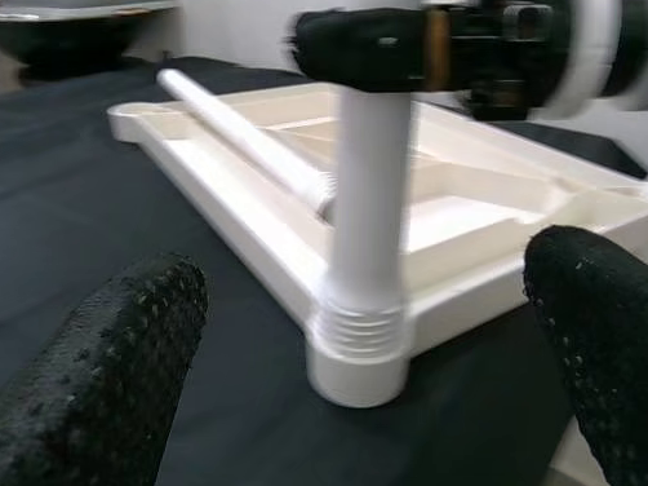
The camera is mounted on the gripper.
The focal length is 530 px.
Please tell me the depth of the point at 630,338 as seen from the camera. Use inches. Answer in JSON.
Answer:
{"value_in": 2.8}
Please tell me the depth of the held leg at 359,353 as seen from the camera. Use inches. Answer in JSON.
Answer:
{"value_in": 10.1}
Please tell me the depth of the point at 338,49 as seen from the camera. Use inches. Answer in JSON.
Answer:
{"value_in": 7.3}
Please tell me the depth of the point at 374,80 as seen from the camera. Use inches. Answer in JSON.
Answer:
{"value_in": 7.5}
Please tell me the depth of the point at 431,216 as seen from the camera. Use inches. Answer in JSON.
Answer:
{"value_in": 17.6}
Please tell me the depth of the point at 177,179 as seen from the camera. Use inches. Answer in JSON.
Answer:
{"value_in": 19.6}
